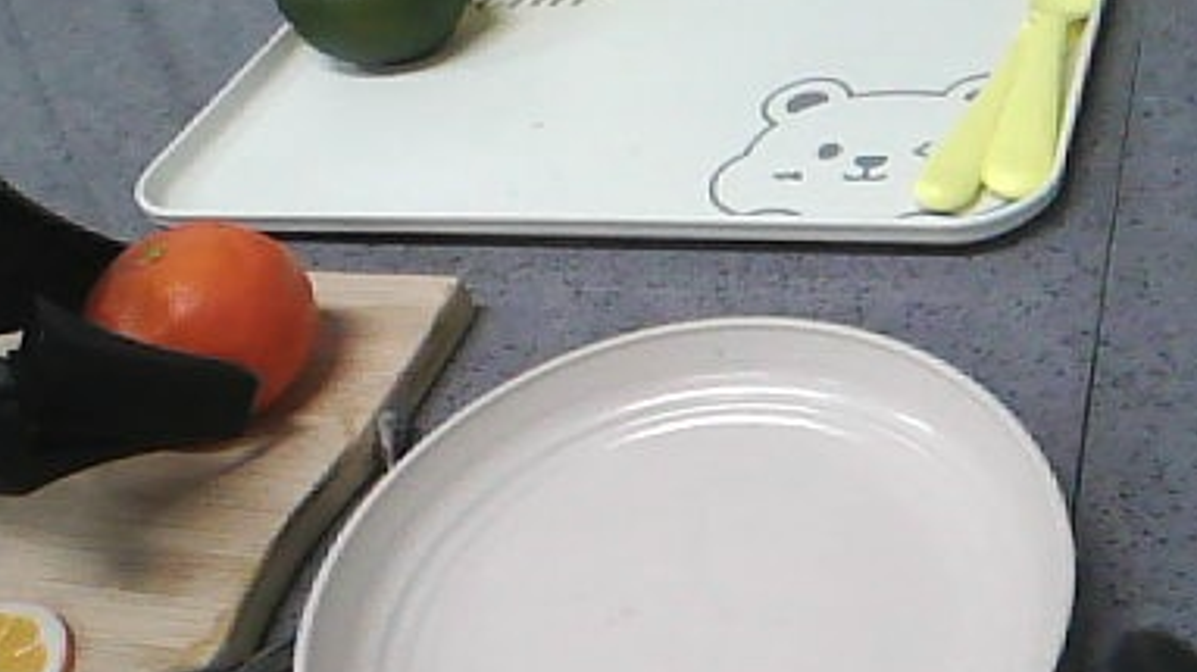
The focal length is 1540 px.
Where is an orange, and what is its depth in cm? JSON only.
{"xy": [214, 289], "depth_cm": 46.3}
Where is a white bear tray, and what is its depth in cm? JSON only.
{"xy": [754, 76], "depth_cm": 61.6}
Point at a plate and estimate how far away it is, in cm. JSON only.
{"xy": [701, 617], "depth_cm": 40.3}
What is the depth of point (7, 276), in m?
0.494
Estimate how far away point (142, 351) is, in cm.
43.8
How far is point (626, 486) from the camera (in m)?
0.448
